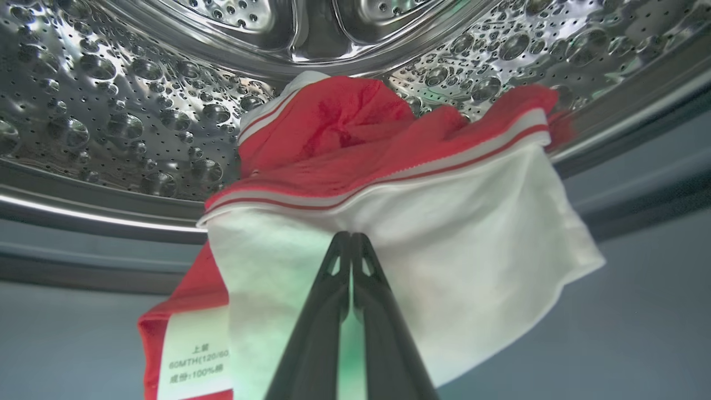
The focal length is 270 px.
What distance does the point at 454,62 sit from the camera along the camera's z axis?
0.275 meters

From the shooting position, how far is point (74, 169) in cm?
19.7

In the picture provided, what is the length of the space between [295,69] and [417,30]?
15.0 centimetres

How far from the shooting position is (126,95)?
24.0cm

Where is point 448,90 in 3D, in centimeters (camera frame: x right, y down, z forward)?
(9.6, -12.6, 27.6)

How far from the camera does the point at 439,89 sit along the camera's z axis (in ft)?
0.927

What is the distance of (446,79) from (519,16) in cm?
7.8

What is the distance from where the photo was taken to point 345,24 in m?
0.305

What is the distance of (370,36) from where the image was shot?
1.027 ft

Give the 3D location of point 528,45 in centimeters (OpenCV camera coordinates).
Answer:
(15.2, -14.7, 23.1)

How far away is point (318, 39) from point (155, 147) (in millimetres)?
215

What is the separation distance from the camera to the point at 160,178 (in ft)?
0.753

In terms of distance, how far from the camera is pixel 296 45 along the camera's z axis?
1.060 ft

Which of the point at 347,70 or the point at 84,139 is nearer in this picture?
the point at 84,139

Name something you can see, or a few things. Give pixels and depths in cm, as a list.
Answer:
- steel drum [111, 100]: 23.0 cm

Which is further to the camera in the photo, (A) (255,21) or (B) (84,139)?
(A) (255,21)

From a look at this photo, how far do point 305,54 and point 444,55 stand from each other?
164 millimetres
